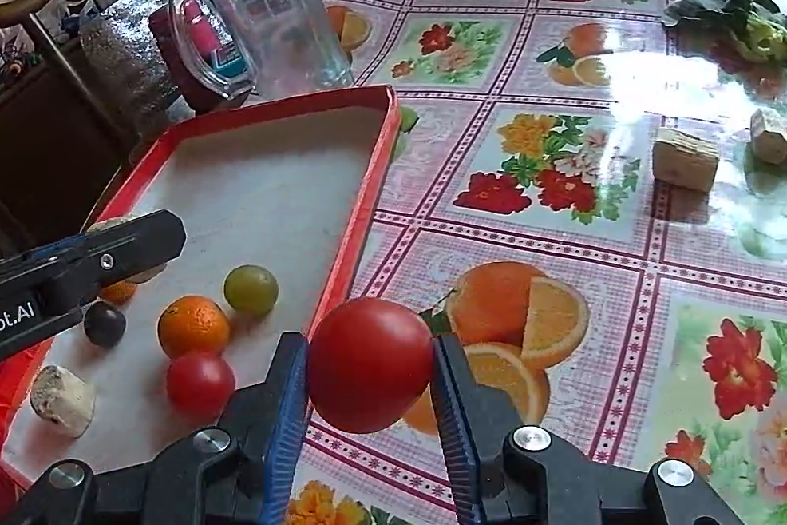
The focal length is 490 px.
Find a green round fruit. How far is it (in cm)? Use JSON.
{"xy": [249, 288], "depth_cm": 23.5}
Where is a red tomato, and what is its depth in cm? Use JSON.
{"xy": [369, 349], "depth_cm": 10.8}
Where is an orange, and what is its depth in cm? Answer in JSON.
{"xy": [191, 324], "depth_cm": 21.9}
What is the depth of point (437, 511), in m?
0.152
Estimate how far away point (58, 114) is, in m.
1.027
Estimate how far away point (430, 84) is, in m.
0.363
